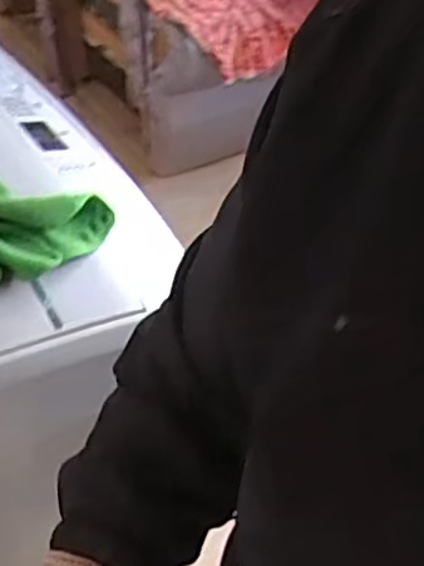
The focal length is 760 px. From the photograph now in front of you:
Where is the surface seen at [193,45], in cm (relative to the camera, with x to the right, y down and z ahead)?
(-4.8, -49.6, 175.4)

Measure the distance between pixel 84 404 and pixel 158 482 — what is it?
0.219 meters

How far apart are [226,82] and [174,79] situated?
0.127 metres

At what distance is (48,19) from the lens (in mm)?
2231

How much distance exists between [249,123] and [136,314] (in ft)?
4.755

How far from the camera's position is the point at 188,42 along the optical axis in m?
1.740

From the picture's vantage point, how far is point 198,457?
15.57 inches

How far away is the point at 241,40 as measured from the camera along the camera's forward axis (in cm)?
178.6

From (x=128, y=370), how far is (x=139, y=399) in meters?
0.024

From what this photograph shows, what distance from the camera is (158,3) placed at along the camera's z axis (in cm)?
169.9

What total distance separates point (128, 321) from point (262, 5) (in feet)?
4.525

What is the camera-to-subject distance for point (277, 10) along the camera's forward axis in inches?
71.21

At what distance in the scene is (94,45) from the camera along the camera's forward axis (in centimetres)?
221.2

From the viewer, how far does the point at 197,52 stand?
5.810 feet

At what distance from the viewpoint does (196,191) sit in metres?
2.117

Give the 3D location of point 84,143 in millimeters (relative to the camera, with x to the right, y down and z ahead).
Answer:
(-129, -136, 784)

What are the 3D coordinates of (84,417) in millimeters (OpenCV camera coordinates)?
(-103, 109, 606)
